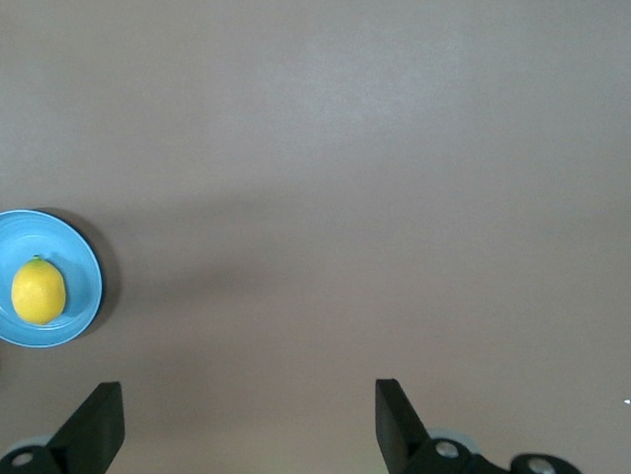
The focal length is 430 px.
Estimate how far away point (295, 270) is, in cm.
60.5
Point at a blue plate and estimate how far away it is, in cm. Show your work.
Location: (11, 238)
Endpoints: (29, 211), (29, 346)
Size in the image = 346 - 211 = 135 px
Actual size ≈ 19.8 cm
Distance = focal length × actual size / size in the image = 430 × 19.8 / 135 = 63.1 cm
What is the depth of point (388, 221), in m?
0.587
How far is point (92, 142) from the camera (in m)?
0.575
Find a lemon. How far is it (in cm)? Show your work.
Location: (38, 282)
Endpoints: (20, 268), (56, 316)
Size in the image = √((56 - 20)² + (316 - 268)²) = 60 px
Actual size ≈ 7.9 cm
Distance = focal length × actual size / size in the image = 430 × 7.9 / 60 = 56.6 cm
